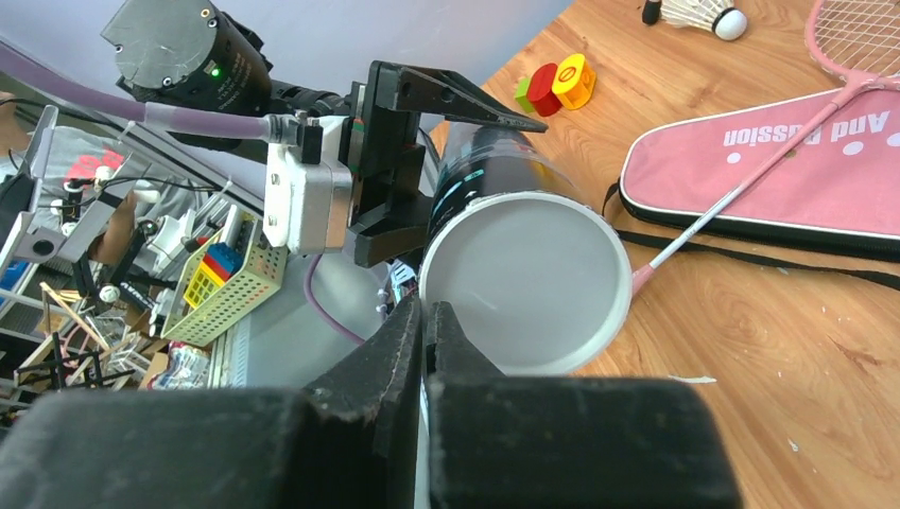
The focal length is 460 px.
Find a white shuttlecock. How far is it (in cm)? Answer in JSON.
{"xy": [729, 21], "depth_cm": 45.1}
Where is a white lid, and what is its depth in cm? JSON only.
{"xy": [526, 265], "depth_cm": 14.4}
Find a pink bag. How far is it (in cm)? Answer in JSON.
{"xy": [819, 207], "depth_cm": 33.0}
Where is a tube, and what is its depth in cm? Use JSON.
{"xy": [176, 119], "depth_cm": 16.7}
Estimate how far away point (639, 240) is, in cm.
42.0
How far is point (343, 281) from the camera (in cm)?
72.3
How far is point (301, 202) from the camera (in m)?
0.195
